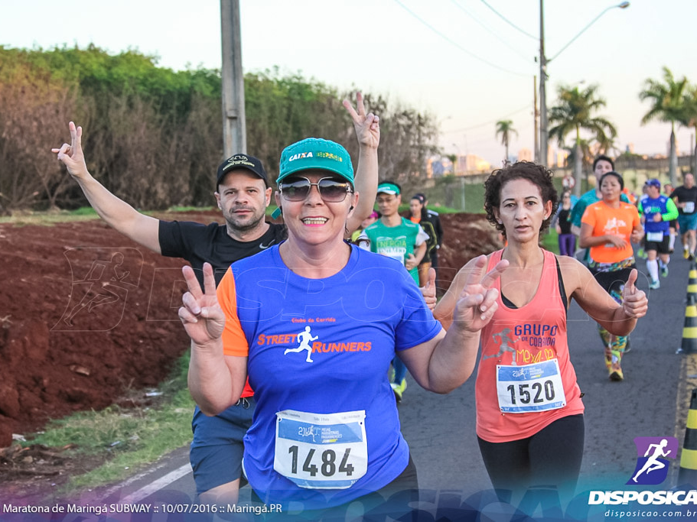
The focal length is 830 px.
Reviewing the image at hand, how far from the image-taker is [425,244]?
864 centimetres

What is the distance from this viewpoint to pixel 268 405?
2721mm

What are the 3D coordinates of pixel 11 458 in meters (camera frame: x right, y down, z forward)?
(-2.42, 1.42, 5.94)

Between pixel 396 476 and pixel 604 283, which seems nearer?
pixel 396 476

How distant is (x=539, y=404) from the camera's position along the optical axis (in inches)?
147

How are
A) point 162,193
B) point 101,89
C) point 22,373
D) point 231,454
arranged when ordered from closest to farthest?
point 231,454, point 22,373, point 162,193, point 101,89

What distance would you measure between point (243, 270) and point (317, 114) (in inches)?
1353

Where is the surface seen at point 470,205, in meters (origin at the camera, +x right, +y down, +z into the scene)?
(7.29, -3.28, 49.38)

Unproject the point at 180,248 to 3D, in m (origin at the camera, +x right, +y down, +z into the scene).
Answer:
(-0.87, -0.06, 4.30)

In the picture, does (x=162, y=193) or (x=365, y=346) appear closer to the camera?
(x=365, y=346)

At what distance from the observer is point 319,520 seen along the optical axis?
2.64 meters

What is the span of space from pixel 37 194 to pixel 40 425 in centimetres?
1910

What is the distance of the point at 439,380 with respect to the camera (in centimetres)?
274

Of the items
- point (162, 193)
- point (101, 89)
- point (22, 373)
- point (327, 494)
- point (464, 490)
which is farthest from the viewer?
point (101, 89)

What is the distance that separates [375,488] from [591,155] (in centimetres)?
6494

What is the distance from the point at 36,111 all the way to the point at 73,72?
15428mm

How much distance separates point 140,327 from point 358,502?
7831 millimetres

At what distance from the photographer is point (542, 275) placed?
3985mm

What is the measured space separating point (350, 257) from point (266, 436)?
658 mm

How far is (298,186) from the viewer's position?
9.03 feet

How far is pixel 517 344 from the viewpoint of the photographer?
3.87 m

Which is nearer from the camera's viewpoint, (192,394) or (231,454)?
(192,394)

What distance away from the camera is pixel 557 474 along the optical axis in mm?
3569
